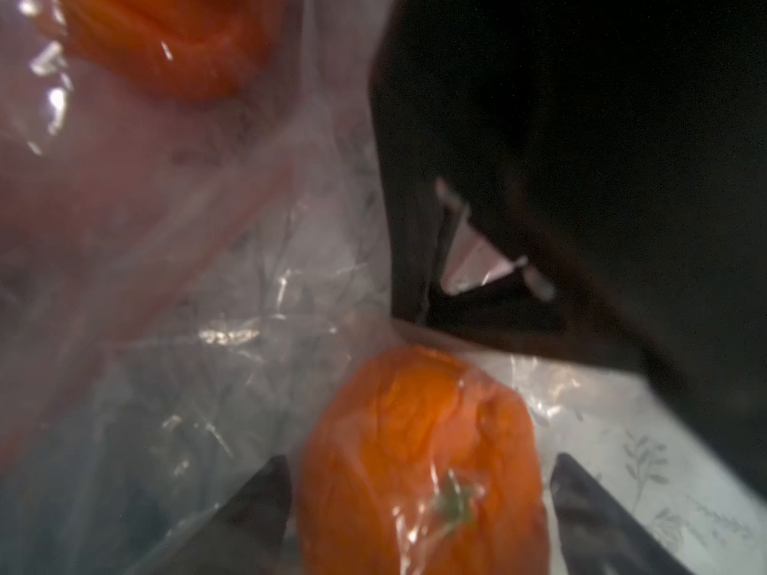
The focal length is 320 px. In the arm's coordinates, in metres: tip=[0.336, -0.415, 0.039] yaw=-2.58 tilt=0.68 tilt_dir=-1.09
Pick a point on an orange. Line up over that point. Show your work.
Orange: at (422, 447)
Spot straight below the gripper: (419, 468)
Error right in the image ≈ -0.002 m
Error up in the image ≈ 0.010 m
Image right, in the arm's axes = (cos(yaw), sin(yaw)) = (cos(-2.58), sin(-2.58)) = (-0.846, -0.533)
Image up, in the arm's axes = (-sin(yaw), cos(yaw)) = (0.533, -0.846)
Move = error right × image right + error up × image up = -0.002 × (-0.846, -0.533) + 0.010 × (0.533, -0.846) = (0.007, -0.007) m
Goal = tip + move = (0.336, -0.415) + (0.007, -0.007) = (0.343, -0.422) m
Distance to move = √(0.007² + (-0.007)²) = 0.010 m
Lined up before moving (within 0.02 m)? 0.010 < 0.02, so yes
